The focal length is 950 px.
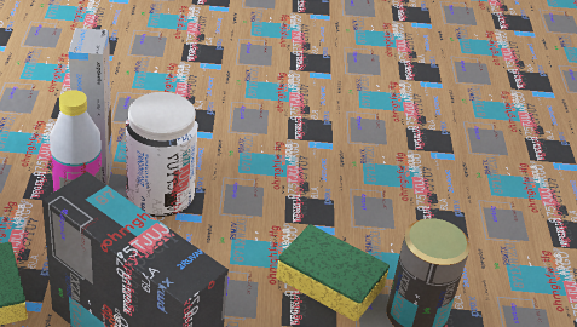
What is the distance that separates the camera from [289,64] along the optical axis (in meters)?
1.419

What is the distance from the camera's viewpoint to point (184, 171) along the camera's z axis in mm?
1109

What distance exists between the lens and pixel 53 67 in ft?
4.457

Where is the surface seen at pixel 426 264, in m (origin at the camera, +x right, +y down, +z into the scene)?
(0.137, 0.101, 0.973)

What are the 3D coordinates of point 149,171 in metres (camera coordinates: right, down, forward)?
(-0.161, 0.009, 1.093)

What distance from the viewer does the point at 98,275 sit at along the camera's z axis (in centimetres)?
91.1

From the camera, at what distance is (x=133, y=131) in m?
1.079

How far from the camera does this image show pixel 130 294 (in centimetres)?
88.8

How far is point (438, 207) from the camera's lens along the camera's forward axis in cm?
121.1

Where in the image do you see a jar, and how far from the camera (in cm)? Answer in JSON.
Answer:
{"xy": [161, 153], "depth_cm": 107.5}

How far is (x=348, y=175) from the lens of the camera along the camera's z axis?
1.241 meters
